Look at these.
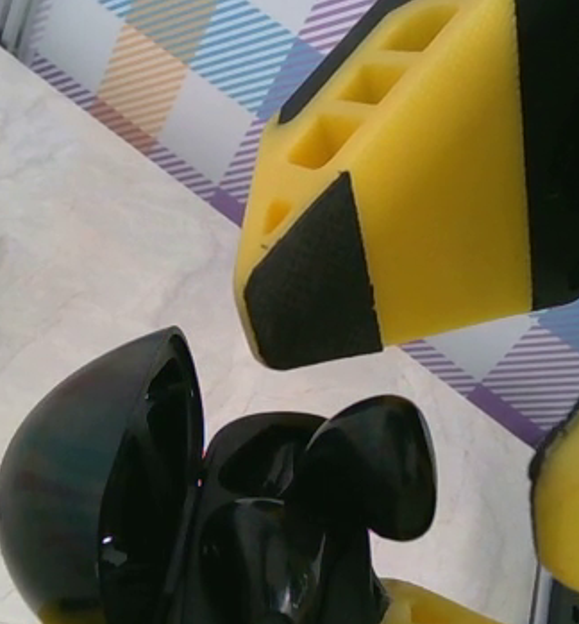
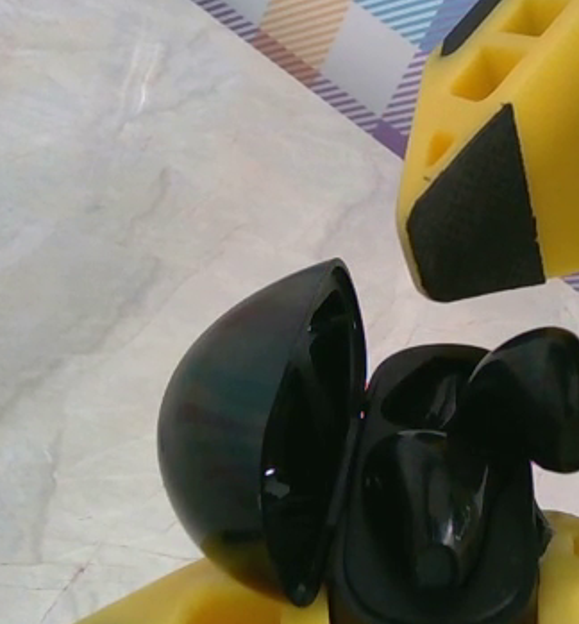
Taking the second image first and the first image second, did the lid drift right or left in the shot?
left
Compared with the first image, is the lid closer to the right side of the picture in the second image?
yes
